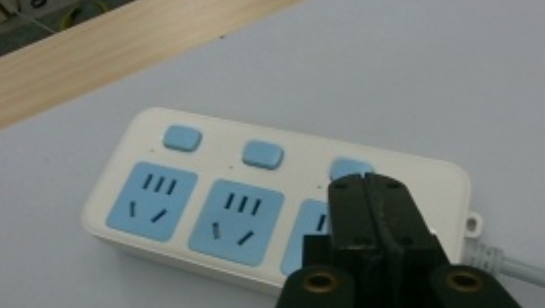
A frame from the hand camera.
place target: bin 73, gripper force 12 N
### How far back from the point at 278,274 is the point at 67,51 along the optical axis?
7.0 inches

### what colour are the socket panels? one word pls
blue

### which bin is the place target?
bin 73

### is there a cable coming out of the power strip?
yes, on the right end

### Camera distance of the point at 507,11?
10.0 inches

### distance from camera to the power strip at 203,203?
7.7 inches

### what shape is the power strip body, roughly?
rectangle with rounded corners

### the point at 140,152 vs the point at 246,225, which is further away
the point at 140,152

